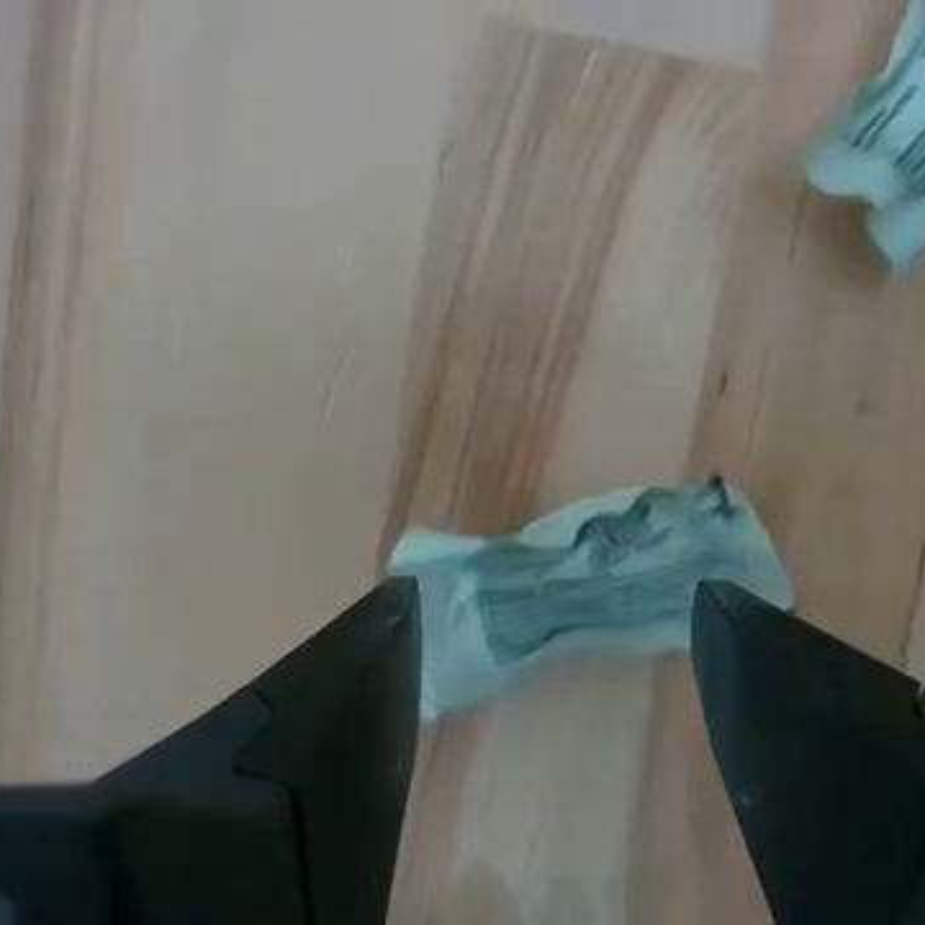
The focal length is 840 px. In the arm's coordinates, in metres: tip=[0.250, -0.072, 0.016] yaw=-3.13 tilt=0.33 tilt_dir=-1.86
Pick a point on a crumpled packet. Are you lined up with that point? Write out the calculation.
Crumpled packet: at (587, 571)
Spot straight below the gripper: (554, 606)
Offset right in the image ≈ 0.004 m
Offset up in the image ≈ 0.005 m
Image right, in the arm's axes = (cos(yaw), sin(yaw)) = (cos(-3.13), sin(-3.13)) = (-1.000, -0.012)
Image up, in the arm's axes = (-sin(yaw), cos(yaw)) = (0.012, -1.000)
Move = offset right × image right + offset up × image up = 0.004 × (-1.000, -0.012) + 0.005 × (0.012, -1.000) = (-0.004, -0.005) m
Target = tip + move = (0.250, -0.072) + (-0.004, -0.005) = (0.246, -0.077) m
Distance to move = √((-0.004)² + (-0.005)²) = 0.006 m
Lined up (within 0.02 m)? 0.006 < 0.02, so yes
